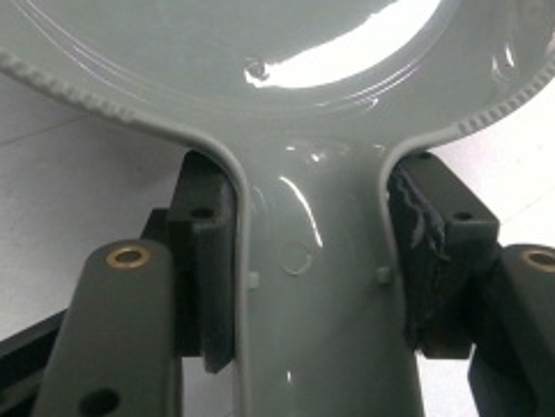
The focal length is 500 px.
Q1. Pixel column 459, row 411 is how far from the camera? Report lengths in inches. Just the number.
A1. 5.8

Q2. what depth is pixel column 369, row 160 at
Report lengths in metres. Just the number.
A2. 0.096

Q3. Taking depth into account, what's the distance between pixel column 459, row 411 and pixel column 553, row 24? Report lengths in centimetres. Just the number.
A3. 10.8

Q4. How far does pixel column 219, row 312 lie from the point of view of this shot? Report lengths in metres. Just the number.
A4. 0.078

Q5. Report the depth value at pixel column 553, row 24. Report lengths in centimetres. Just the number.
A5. 10.7

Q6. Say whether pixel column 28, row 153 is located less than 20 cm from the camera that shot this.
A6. yep

